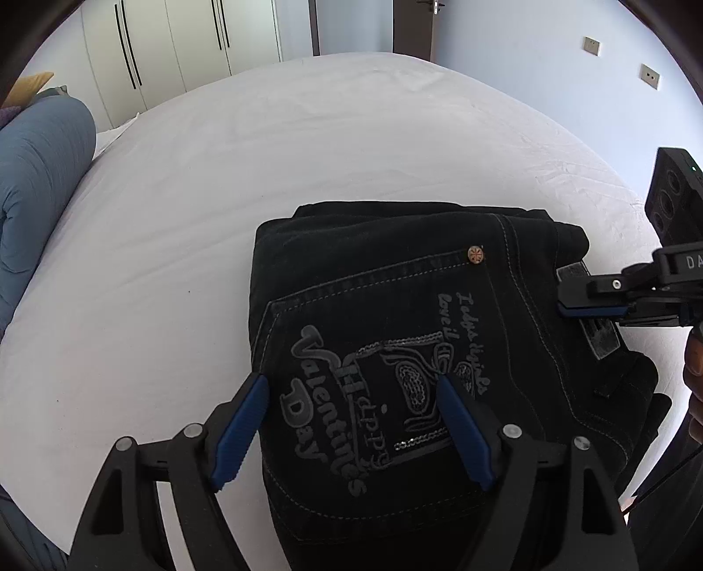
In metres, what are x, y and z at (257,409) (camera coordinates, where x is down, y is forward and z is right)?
(0.045, 0.103, -0.038)

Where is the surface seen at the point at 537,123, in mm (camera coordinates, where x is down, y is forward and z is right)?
(-343, 338, 361)

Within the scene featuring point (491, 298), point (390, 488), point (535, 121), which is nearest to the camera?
point (390, 488)

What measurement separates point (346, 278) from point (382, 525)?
0.127m

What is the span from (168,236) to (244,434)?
0.254 m

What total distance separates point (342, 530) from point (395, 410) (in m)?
0.064

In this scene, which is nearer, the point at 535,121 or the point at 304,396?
the point at 304,396

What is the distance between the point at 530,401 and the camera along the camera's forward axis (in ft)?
0.384

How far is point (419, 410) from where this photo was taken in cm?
11.2

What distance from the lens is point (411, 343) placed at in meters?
0.125

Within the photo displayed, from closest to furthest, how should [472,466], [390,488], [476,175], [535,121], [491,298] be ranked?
[472,466]
[390,488]
[491,298]
[476,175]
[535,121]

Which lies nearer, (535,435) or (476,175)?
(535,435)

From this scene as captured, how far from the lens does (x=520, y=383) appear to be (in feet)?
0.397

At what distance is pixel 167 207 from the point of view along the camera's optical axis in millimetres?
270

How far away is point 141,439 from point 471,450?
8.33 inches

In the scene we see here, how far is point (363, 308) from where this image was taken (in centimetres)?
13.5

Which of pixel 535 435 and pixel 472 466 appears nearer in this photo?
pixel 472 466

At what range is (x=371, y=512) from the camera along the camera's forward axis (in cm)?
9.4

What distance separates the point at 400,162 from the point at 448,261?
6.78 inches

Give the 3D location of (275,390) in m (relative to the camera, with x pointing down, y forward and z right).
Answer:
(0.041, 0.119, -0.035)

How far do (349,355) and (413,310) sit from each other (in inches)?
1.54

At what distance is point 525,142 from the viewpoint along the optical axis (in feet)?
0.953

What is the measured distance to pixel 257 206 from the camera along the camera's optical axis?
0.245m
